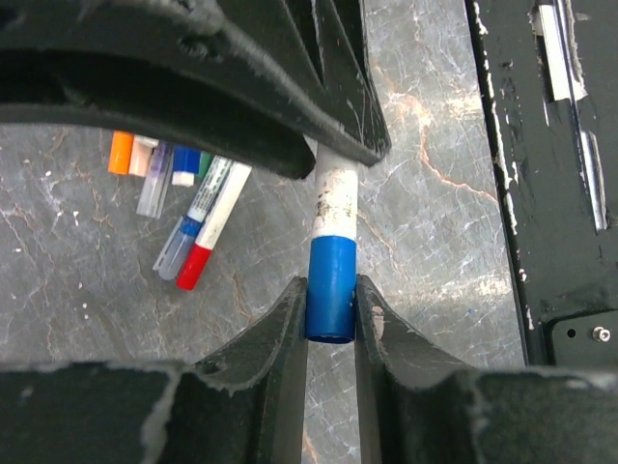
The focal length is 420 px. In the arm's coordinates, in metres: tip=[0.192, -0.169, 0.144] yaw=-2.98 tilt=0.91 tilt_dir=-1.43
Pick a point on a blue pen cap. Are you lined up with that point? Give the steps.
Blue pen cap: pixel (330, 281)
Going straight down, the gripper lands at: (331, 285)
Error right in the image ~ 0.000 m
Error up in the image ~ 0.004 m
Image right, in the arm's axes = (cos(yaw), sin(yaw)) = (cos(-2.98), sin(-2.98)) = (-0.987, -0.161)
Image up, in the arm's axes = (-sin(yaw), cos(yaw)) = (0.161, -0.987)
Move = error right * image right + error up * image up = 0.000 * (-0.987, -0.161) + 0.004 * (0.161, -0.987) = (0.001, -0.004) m
Goal = tip + move = (0.192, -0.169) + (0.001, -0.004) = (0.193, -0.173) m
Distance to move = sqrt(0.001**2 + (-0.004)**2) = 0.004 m
Lined up (within 0.02 m)? 0.004 < 0.02, so yes
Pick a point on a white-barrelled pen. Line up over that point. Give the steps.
White-barrelled pen: pixel (336, 198)
Going straight down, the gripper lands at: (331, 285)
Error right in the image ~ 0.002 m
Error up in the image ~ 0.029 m
Image right, in the arm's axes = (cos(yaw), sin(yaw)) = (cos(-2.98), sin(-2.98)) = (-0.987, -0.161)
Image up, in the arm's axes = (-sin(yaw), cos(yaw)) = (0.161, -0.987)
Move = error right * image right + error up * image up = 0.002 * (-0.987, -0.161) + 0.029 * (0.161, -0.987) = (0.003, -0.029) m
Goal = tip + move = (0.192, -0.169) + (0.003, -0.029) = (0.195, -0.198) m
Distance to move = sqrt(0.003**2 + (-0.029)**2) = 0.029 m
Lined up before the move (within 0.02 m)? 0.029 >= 0.02, so no
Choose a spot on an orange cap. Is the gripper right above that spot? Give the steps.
Orange cap: pixel (119, 153)
Going straight down, the gripper lands at: (331, 285)
Error right in the image ~ -0.134 m
Error up in the image ~ 0.074 m
Image right, in the arm's axes = (cos(yaw), sin(yaw)) = (cos(-2.98), sin(-2.98)) = (-0.987, -0.161)
Image up, in the arm's axes = (-sin(yaw), cos(yaw)) = (0.161, -0.987)
Move = error right * image right + error up * image up = -0.134 * (-0.987, -0.161) + 0.074 * (0.161, -0.987) = (0.144, -0.051) m
Goal = tip + move = (0.192, -0.169) + (0.144, -0.051) = (0.336, -0.220) m
Distance to move = sqrt(0.144**2 + (-0.051)**2) = 0.153 m
Lined up (within 0.02 m)? 0.153 >= 0.02, so no
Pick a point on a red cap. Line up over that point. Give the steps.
Red cap: pixel (195, 266)
Going straight down, the gripper lands at: (331, 285)
Error right in the image ~ -0.085 m
Error up in the image ~ 0.001 m
Image right, in the arm's axes = (cos(yaw), sin(yaw)) = (cos(-2.98), sin(-2.98)) = (-0.987, -0.161)
Image up, in the arm's axes = (-sin(yaw), cos(yaw)) = (0.161, -0.987)
Move = error right * image right + error up * image up = -0.085 * (-0.987, -0.161) + 0.001 * (0.161, -0.987) = (0.084, 0.013) m
Goal = tip + move = (0.192, -0.169) + (0.084, 0.013) = (0.276, -0.156) m
Distance to move = sqrt(0.084**2 + 0.013**2) = 0.085 m
Lined up before the move (within 0.02 m)? 0.085 >= 0.02, so no
